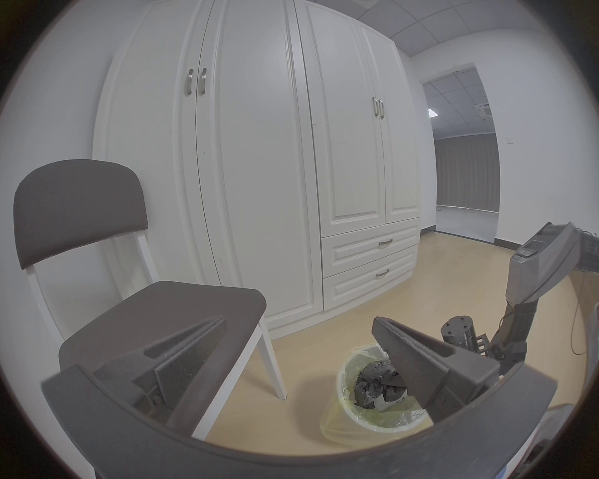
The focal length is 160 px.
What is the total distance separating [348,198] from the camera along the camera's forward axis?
0.658 m

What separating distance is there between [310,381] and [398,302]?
66.3 centimetres

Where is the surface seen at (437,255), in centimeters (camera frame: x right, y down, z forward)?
(139.5, 15.6, 131.6)

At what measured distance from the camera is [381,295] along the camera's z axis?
36.04 inches

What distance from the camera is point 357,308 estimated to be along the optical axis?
834 millimetres

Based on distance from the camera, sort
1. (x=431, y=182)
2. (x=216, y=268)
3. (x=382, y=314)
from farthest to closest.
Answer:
1. (x=431, y=182)
2. (x=382, y=314)
3. (x=216, y=268)

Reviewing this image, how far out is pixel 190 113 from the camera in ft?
1.194

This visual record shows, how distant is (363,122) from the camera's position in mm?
608

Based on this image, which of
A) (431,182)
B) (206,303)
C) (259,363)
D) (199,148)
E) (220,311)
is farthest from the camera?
(431,182)

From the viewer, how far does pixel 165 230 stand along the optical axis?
416 millimetres

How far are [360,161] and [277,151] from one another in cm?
37.2

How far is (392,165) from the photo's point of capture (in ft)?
2.382

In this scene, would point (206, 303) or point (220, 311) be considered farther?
point (206, 303)

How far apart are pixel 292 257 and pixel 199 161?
45.7 cm

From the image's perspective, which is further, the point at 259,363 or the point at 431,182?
the point at 431,182

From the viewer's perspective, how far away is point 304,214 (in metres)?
0.593

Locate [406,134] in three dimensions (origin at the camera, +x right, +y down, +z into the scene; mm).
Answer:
(636, -623, 736)

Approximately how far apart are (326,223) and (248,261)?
33.0 cm

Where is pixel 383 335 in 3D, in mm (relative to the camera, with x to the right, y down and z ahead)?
(47, 54, 76)

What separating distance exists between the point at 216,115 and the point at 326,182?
45.2cm

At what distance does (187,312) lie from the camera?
24.5 centimetres

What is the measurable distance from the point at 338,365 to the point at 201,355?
661 millimetres

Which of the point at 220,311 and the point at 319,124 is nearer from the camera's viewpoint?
the point at 220,311
